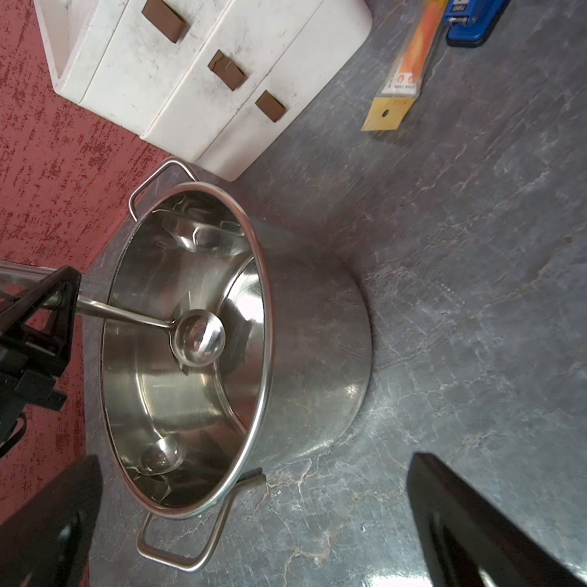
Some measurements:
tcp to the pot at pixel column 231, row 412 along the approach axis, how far 25.3 cm ahead.
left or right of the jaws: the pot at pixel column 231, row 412 My answer: left.
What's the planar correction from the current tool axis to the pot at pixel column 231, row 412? Move 2.7 cm to the left and 23.7 cm down.
